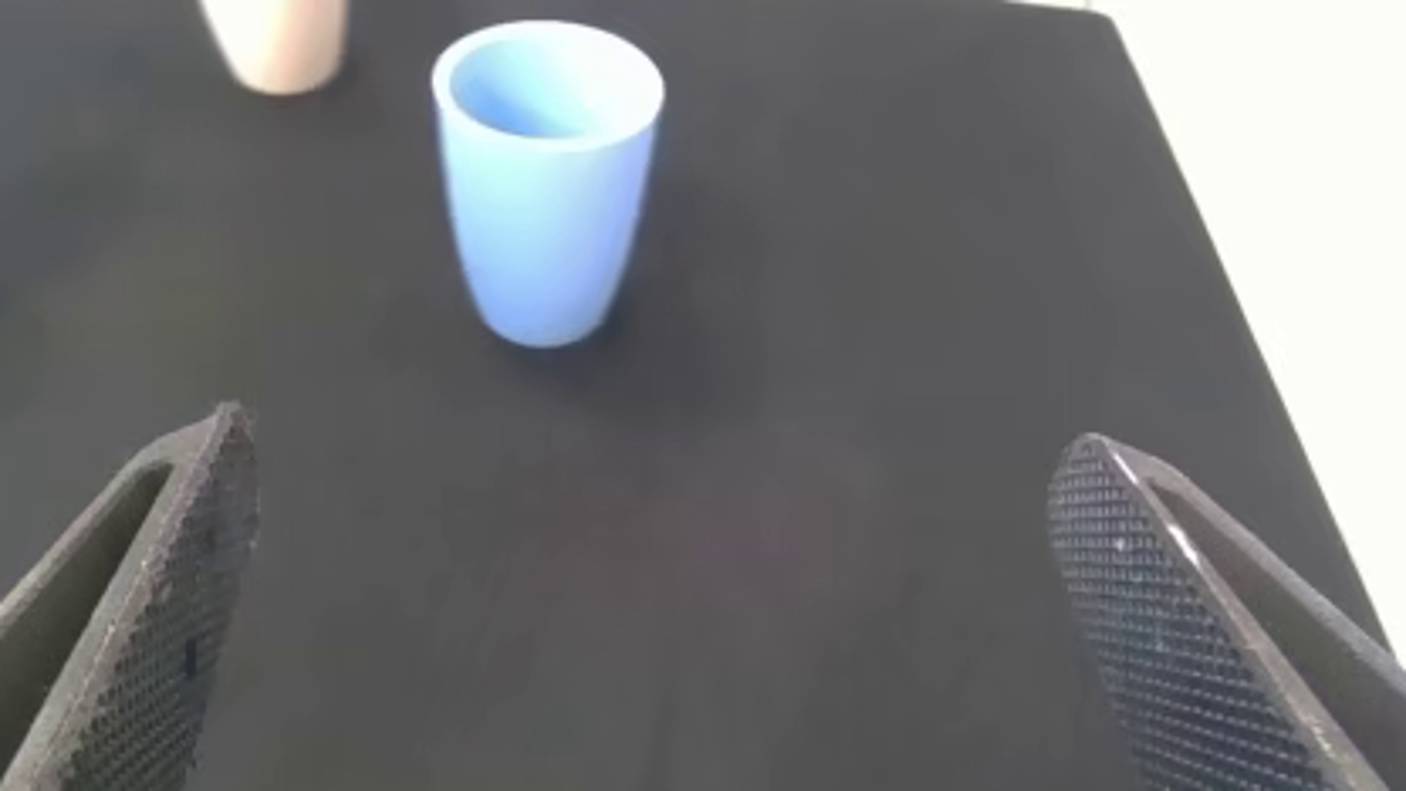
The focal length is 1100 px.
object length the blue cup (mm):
119
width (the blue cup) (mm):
72
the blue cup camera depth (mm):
365
